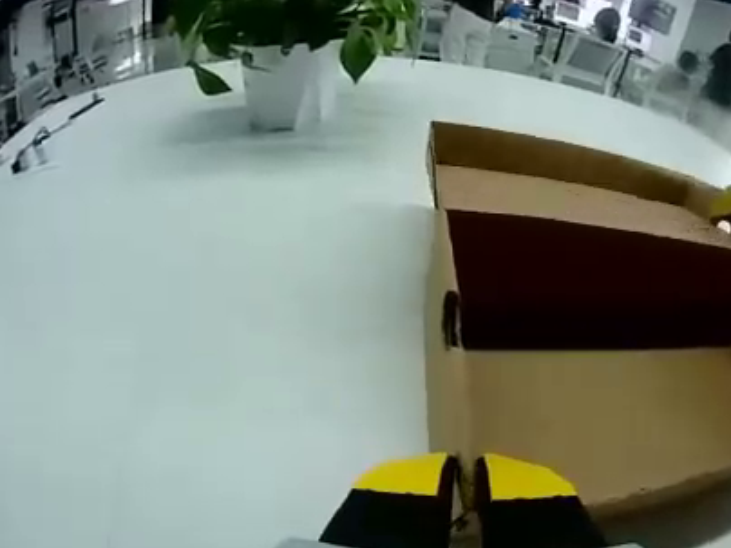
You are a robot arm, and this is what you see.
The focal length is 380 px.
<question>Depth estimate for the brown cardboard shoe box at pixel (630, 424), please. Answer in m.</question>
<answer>Roughly 0.175 m.</answer>
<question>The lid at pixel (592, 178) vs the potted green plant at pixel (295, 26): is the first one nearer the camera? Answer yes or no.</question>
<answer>yes</answer>
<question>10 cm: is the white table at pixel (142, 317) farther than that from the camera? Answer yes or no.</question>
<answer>yes</answer>
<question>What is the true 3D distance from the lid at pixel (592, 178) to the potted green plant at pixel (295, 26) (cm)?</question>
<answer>Approximately 37.0 cm.</answer>
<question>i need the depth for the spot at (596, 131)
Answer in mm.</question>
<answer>It's roughly 601 mm from the lens.</answer>
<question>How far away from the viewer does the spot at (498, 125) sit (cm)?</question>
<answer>55.7 cm or so.</answer>
